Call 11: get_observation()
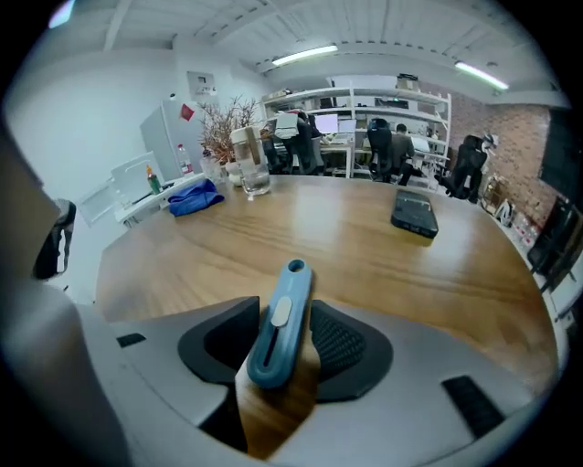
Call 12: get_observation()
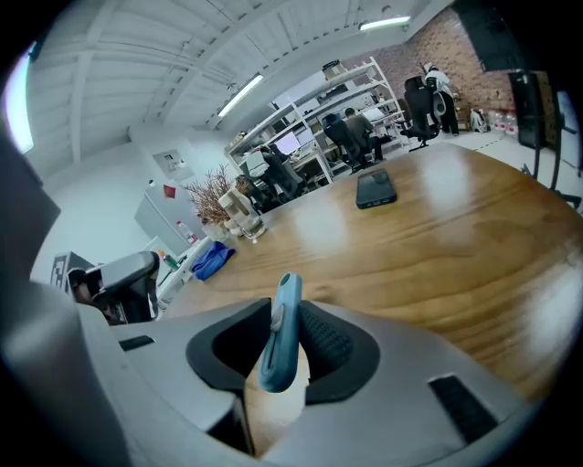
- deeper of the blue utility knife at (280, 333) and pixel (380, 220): pixel (380, 220)
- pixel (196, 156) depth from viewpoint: 2078 millimetres
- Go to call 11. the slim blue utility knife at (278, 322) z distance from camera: 103 millimetres
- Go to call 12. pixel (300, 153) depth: 2208 millimetres
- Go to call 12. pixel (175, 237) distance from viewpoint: 1224 millimetres
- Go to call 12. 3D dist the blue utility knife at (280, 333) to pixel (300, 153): 2580 millimetres
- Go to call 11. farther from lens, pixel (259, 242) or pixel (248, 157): pixel (248, 157)
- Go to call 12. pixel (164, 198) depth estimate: 1136 millimetres
